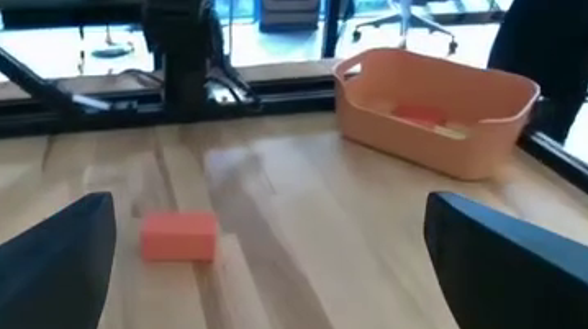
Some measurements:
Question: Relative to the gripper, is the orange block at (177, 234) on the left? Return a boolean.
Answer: true

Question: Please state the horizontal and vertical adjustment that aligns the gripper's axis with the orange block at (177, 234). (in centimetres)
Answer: 5.0 centimetres to the left and 17.7 centimetres down

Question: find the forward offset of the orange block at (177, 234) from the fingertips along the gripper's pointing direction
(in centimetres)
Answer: about 27.1 centimetres

